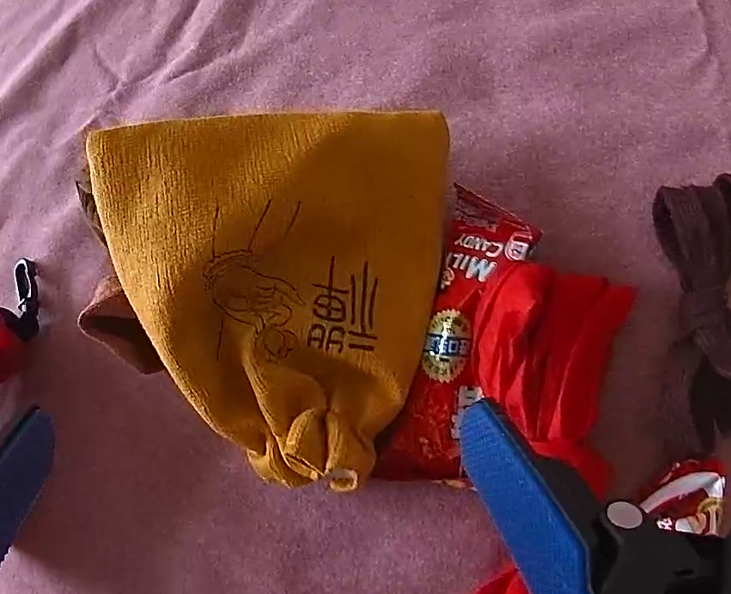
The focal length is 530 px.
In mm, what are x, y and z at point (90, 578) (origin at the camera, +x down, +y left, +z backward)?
(141, 124, -204)

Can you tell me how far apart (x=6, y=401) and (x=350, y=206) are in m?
0.206

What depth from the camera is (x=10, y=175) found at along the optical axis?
0.822ft

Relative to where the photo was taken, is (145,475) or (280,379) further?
(145,475)

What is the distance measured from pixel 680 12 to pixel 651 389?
0.179 meters

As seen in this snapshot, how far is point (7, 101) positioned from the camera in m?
0.262

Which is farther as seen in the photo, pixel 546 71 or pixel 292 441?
pixel 546 71

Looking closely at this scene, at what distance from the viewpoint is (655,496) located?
16.0 cm

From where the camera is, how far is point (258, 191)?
162mm

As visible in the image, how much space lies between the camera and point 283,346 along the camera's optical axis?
172 millimetres

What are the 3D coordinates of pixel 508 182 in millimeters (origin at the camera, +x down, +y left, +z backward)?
(-45, -59, -206)

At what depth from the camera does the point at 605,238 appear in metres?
0.195

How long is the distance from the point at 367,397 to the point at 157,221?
9.0 cm

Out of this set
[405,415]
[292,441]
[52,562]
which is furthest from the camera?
[52,562]

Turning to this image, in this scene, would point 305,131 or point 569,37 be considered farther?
point 569,37

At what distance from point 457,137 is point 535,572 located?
17.3cm

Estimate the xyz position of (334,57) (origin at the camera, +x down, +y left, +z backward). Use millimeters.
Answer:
(-111, 11, -229)

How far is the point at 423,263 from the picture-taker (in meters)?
0.185

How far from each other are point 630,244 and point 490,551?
0.129 metres

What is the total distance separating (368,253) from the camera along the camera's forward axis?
18.3cm

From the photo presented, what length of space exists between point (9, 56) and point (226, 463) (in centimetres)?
30.5

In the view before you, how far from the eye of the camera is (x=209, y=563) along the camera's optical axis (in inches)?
7.77

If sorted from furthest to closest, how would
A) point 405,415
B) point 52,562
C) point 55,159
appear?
point 55,159 → point 52,562 → point 405,415
